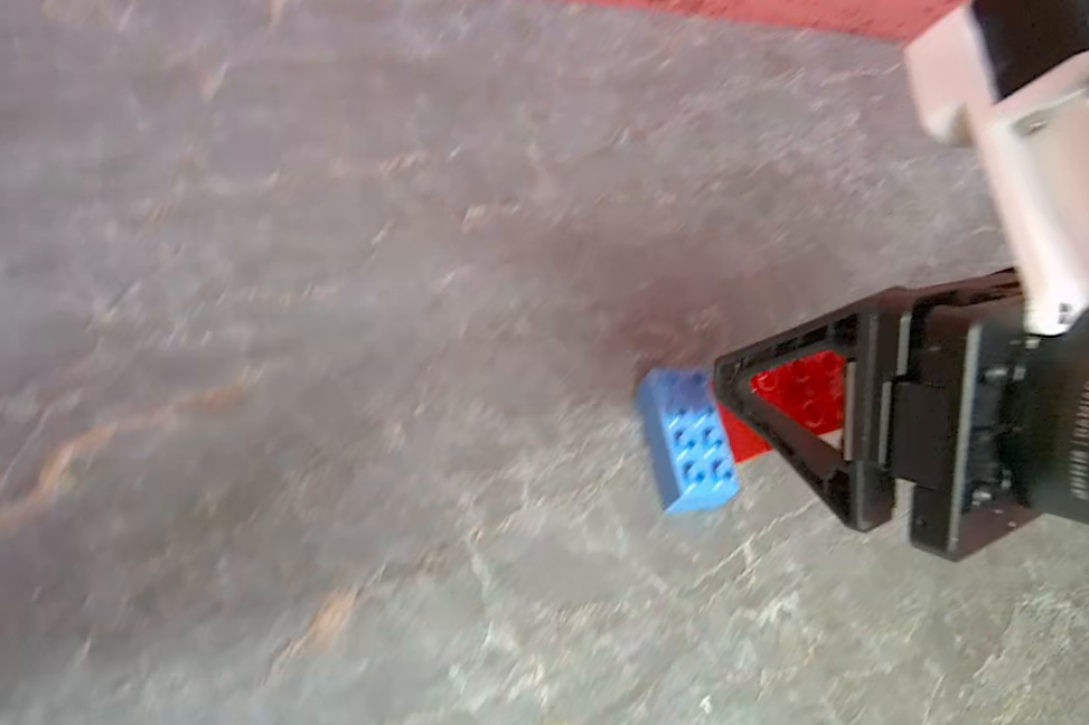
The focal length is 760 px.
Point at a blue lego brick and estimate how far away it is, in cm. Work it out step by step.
Position in the image: (685, 436)
Opposite edges: (670, 370), (705, 509)
Size in the image = sqrt((705 - 670)^2 + (509 - 370)^2) = 143 px
True size: about 6.6 cm
Depth = focal length * true size / size in the image = 760 * 6.6 / 143 = 35.1 cm
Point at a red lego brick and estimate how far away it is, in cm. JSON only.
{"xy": [811, 399], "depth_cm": 27.9}
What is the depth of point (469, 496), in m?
0.334
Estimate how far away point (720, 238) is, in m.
0.460
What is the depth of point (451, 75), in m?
0.434
